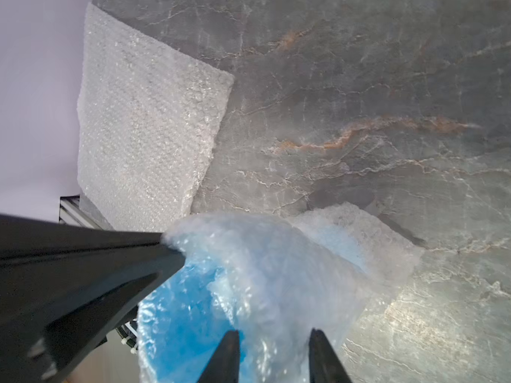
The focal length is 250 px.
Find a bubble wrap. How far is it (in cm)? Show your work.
Position in the image: (154, 96)
Opposite edges: (108, 220), (161, 43)
Size in the image = sqrt((161 - 108)^2 + (220 - 43)^2) = 185 px
True size: about 29.0 cm
Depth = focal length * true size / size in the image = 250 * 29.0 / 185 = 39.2 cm
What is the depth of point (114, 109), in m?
0.41
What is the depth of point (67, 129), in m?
0.51
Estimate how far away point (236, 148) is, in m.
0.30
